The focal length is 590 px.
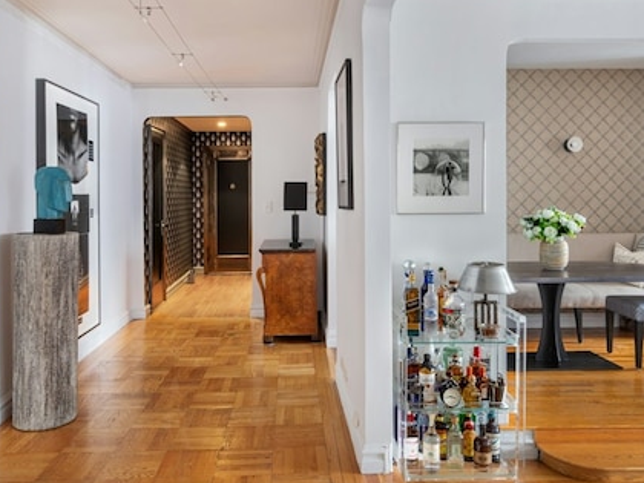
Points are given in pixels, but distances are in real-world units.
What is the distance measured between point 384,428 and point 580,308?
2.86 meters

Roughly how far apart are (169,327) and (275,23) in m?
3.39

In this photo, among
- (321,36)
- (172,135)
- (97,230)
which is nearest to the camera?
(321,36)

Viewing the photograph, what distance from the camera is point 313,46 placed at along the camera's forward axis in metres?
4.79

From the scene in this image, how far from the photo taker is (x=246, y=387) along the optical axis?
13.8ft

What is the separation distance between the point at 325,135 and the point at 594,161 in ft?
8.65

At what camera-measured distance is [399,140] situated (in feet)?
10.2

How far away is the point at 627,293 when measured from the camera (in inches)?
195

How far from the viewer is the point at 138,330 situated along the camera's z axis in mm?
6033

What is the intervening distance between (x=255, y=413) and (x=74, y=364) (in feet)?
3.71

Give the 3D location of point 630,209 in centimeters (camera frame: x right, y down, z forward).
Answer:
(299, -32, 567)

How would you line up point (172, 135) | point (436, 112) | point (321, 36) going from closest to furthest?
point (436, 112), point (321, 36), point (172, 135)

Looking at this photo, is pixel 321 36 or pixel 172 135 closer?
pixel 321 36

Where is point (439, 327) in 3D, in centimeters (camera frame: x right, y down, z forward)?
(58, 42, 291)

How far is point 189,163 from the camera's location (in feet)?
32.8

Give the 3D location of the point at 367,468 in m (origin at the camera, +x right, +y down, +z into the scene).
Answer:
(0.22, 1.08, 2.87)

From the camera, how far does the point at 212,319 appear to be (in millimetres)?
6550

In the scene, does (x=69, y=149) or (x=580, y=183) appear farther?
(x=580, y=183)

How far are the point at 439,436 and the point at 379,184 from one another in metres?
1.24

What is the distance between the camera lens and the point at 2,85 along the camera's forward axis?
360 cm

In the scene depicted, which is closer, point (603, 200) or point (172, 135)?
point (603, 200)

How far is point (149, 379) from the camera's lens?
4395 mm

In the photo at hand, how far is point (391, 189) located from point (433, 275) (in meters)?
0.52
